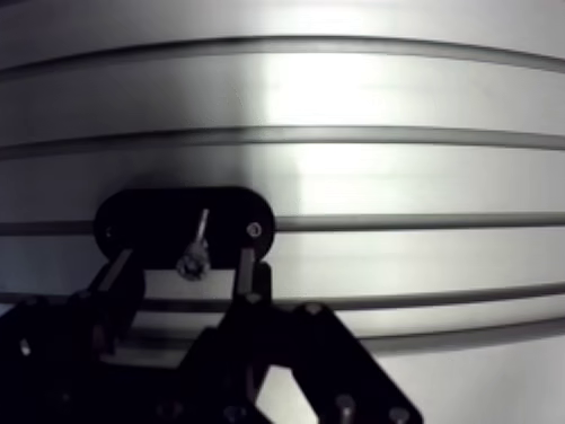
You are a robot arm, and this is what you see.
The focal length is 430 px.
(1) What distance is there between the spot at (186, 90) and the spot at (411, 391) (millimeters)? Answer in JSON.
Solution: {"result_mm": 230}
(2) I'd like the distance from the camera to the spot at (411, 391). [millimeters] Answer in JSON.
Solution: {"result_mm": 256}
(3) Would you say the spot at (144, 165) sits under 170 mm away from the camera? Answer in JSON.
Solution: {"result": false}
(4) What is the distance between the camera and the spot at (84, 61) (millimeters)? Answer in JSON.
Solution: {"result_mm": 224}
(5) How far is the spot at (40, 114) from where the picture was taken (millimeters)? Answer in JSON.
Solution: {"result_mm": 225}
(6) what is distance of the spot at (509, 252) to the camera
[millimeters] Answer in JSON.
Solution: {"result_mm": 247}
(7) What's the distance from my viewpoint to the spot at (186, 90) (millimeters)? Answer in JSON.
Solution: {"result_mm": 224}
